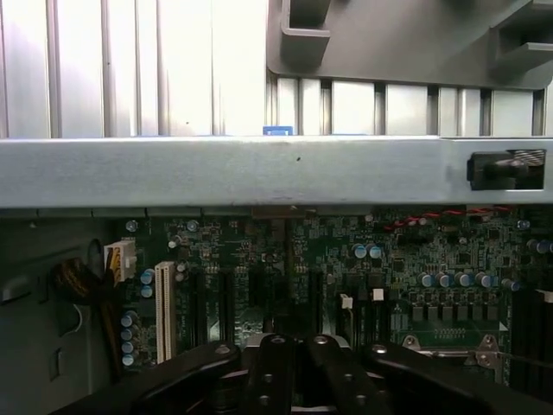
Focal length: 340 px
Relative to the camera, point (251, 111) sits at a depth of 24.7 cm.
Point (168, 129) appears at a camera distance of 24.6 cm.
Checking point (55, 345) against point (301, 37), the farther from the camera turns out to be point (301, 37).
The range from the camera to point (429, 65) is 24.3 cm.
